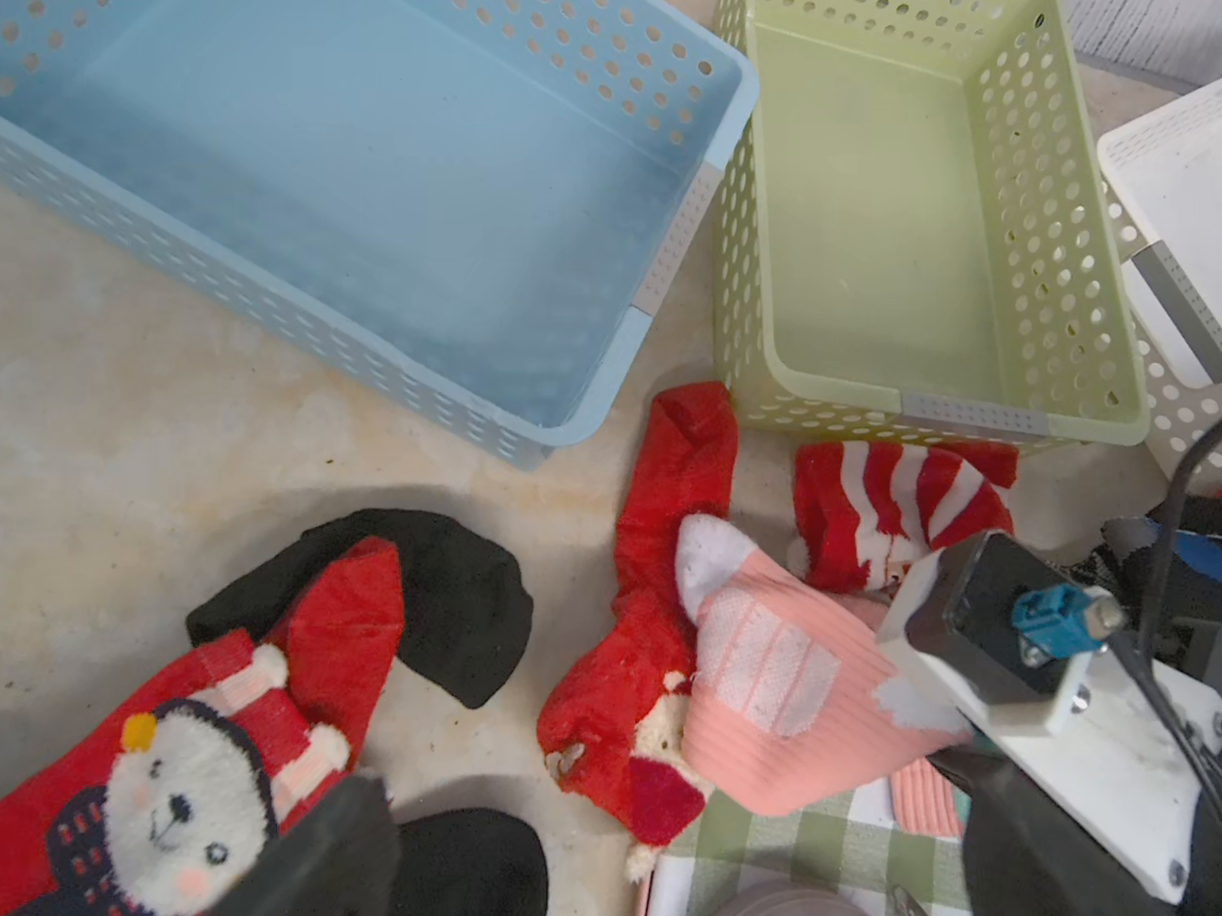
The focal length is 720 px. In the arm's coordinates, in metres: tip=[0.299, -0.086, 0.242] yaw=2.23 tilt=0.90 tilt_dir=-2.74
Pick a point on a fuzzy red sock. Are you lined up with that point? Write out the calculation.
Fuzzy red sock: pixel (608, 729)
Where the gripper would land if it went straight down: (490, 734)
Gap right in the picture ≈ 0.040 m
Gap up in the picture ≈ 0.002 m
Picture right, in the arm's axes = (cos(yaw), sin(yaw)) = (cos(2.23), sin(2.23)) = (-0.612, 0.790)
Picture up, in the arm's axes = (-sin(yaw), cos(yaw)) = (-0.790, -0.612)
Move = gap right × picture right + gap up × picture up = 0.040 × (-0.612, 0.790) + 0.002 × (-0.790, -0.612) = (-0.026, 0.030) m
Goal = tip + move = (0.299, -0.086) + (-0.026, 0.030) = (0.273, -0.056) m
Distance to move = √((-0.026)² + 0.030²) = 0.040 m
Lined up (within 0.02 m)? 0.040 ≥ 0.02, so no
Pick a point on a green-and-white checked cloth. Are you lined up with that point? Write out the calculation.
Green-and-white checked cloth: pixel (844, 849)
Where the gripper would land if it went straight down: (490, 734)
Gap right in the picture ≈ 0.155 m
Gap up in the picture ≈ -0.044 m
Picture right, in the arm's axes = (cos(yaw), sin(yaw)) = (cos(2.23), sin(2.23)) = (-0.612, 0.790)
Picture up, in the arm's axes = (-sin(yaw), cos(yaw)) = (-0.790, -0.612)
Move = gap right × picture right + gap up × picture up = 0.155 × (-0.612, 0.790) + (-0.044) × (-0.790, -0.612) = (-0.060, 0.149) m
Goal = tip + move = (0.299, -0.086) + (-0.060, 0.149) = (0.239, 0.063) m
Distance to move = √((-0.060)² + 0.149²) = 0.161 m
Lined up (within 0.02 m)? 0.161 ≥ 0.02, so no
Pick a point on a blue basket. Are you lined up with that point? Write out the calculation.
Blue basket: pixel (309, 74)
Where the gripper would land if it went straight down: (490, 734)
Gap right in the picture ≈ -0.117 m
Gap up in the picture ≈ 0.288 m
Picture right, in the arm's axes = (cos(yaw), sin(yaw)) = (cos(2.23), sin(2.23)) = (-0.612, 0.790)
Picture up, in the arm's axes = (-sin(yaw), cos(yaw)) = (-0.790, -0.612)
Move = gap right × picture right + gap up × picture up = -0.117 × (-0.612, 0.790) + 0.288 × (-0.790, -0.612) = (-0.156, -0.269) m
Goal = tip + move = (0.299, -0.086) + (-0.156, -0.269) = (0.143, -0.355) m
Distance to move = √((-0.156)² + (-0.269)²) = 0.311 m
Lined up (within 0.02 m)? 0.311 ≥ 0.02, so no
